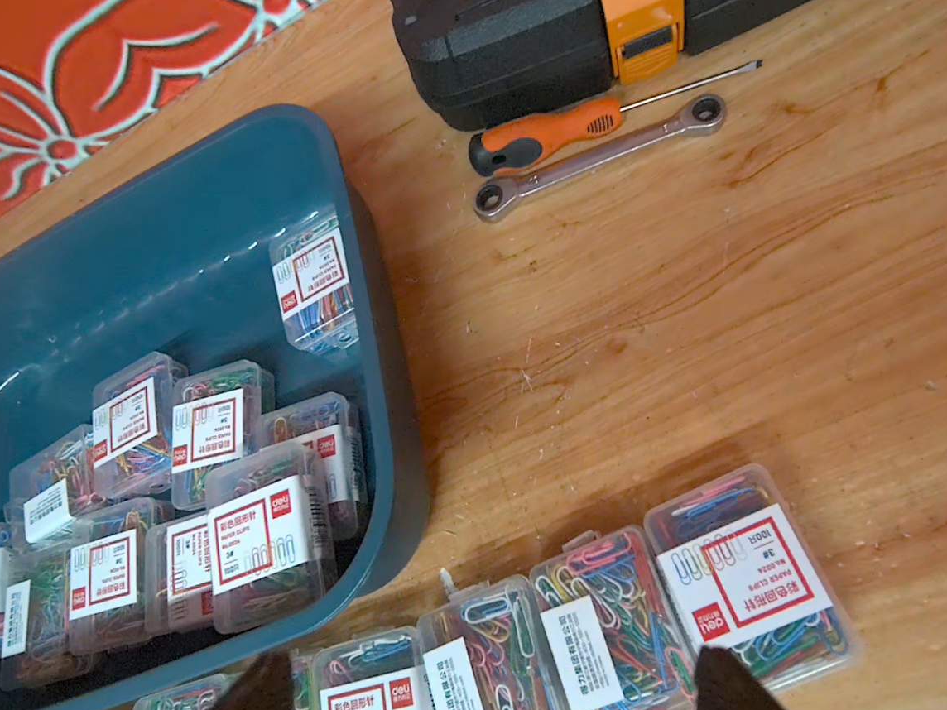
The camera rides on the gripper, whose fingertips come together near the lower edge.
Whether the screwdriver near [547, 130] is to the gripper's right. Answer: Yes
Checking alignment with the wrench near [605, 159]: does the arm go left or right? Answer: Right
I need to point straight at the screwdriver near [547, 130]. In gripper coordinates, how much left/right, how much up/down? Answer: 0.025 meters to the right; 0.060 meters up
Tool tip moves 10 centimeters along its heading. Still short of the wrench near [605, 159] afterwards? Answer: Yes
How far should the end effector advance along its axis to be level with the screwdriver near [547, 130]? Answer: Roughly 0.256 meters
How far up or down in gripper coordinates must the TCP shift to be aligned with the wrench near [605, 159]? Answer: 0.046 meters up
